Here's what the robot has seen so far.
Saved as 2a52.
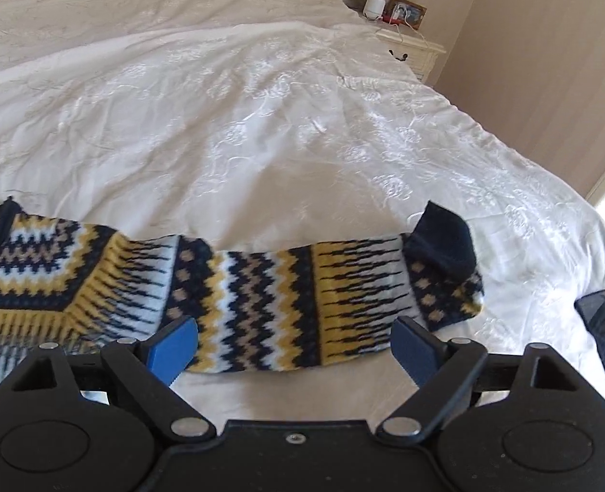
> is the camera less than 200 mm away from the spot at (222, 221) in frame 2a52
No
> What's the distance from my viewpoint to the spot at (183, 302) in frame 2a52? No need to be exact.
289 mm
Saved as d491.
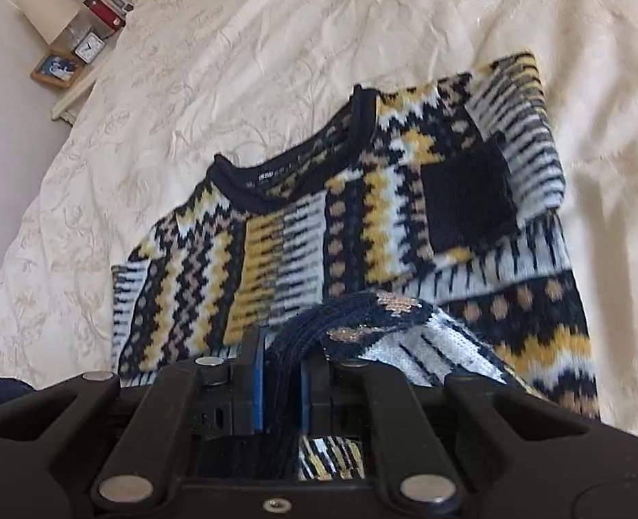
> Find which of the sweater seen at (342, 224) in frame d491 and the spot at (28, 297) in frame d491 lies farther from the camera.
The spot at (28, 297) in frame d491
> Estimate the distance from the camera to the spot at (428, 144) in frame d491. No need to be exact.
379 mm
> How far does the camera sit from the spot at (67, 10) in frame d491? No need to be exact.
1693 mm
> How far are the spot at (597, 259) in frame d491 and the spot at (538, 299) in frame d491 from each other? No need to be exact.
43 mm
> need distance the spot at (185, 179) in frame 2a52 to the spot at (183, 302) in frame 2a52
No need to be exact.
186 mm
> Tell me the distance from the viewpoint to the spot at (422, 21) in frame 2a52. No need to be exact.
1707 mm
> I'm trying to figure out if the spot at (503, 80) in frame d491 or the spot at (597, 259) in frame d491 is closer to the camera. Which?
The spot at (597, 259) in frame d491
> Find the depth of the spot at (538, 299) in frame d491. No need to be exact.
260 mm
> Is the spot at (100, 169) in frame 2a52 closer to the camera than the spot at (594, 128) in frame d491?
No
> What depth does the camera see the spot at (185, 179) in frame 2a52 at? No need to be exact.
417 mm
